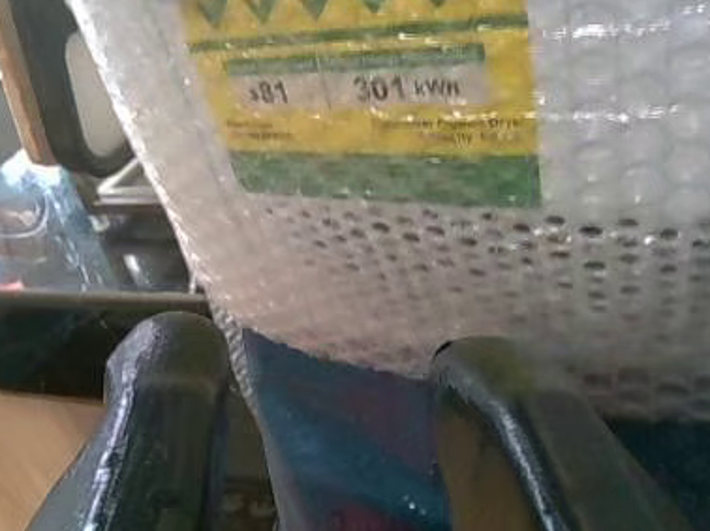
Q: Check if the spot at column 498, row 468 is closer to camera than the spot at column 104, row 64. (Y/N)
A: Y
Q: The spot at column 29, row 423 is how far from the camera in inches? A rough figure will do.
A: Roughly 22 inches
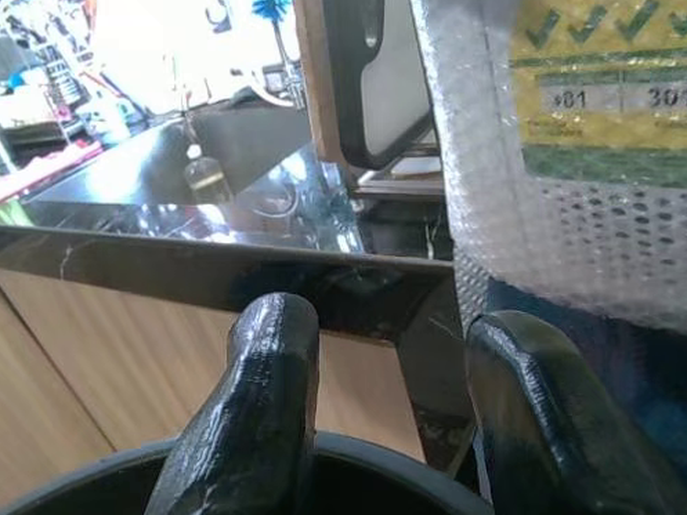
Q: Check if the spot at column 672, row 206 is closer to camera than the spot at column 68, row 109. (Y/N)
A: Y
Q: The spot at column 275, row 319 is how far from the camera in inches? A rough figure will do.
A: Roughly 3 inches
